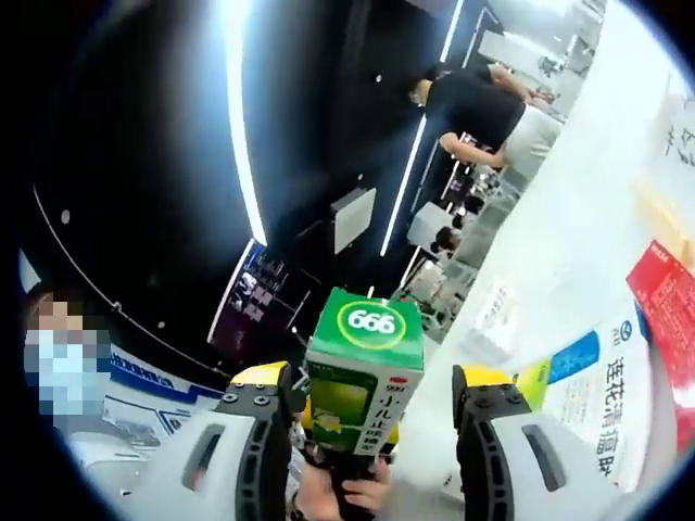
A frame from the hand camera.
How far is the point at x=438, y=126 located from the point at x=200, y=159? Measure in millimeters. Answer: 1924 mm
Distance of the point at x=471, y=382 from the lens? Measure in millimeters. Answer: 79 mm
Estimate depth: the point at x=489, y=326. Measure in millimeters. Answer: 257 mm
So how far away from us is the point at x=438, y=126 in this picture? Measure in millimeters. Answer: 1176 mm
